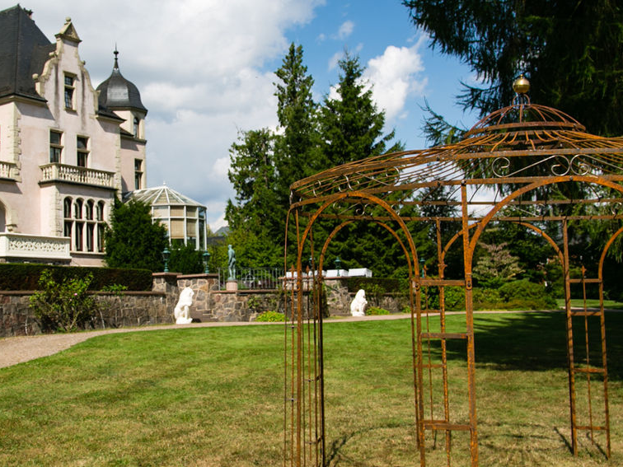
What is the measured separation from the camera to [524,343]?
17.7 m

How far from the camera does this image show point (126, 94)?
42855 millimetres

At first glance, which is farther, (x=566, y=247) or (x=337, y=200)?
(x=566, y=247)

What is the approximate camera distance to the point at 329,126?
108 ft

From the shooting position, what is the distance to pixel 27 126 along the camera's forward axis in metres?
32.1

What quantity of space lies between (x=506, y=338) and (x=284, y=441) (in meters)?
12.0

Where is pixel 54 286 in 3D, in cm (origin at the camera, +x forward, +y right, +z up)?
(2091, -741, -152)

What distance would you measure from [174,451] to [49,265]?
17122 millimetres

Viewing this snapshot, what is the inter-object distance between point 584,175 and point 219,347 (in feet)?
40.6

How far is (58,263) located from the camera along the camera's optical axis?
92.1ft

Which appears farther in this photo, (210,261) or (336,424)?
(210,261)

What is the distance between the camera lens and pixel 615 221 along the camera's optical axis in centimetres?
1184

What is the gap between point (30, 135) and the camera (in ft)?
106

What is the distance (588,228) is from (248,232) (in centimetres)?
2608

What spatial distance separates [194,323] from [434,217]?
1663 cm

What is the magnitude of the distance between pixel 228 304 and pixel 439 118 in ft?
42.2

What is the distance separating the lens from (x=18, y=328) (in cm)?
1961

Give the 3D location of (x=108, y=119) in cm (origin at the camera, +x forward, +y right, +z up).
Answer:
(3654, -1035, 582)

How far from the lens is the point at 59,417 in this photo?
30.5 ft

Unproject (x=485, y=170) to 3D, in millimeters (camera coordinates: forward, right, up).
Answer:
(6935, 1570, 593)

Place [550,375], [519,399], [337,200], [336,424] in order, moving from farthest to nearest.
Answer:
[550,375] → [519,399] → [336,424] → [337,200]

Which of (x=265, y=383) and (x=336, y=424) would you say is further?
(x=265, y=383)

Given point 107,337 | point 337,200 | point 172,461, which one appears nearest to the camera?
point 337,200
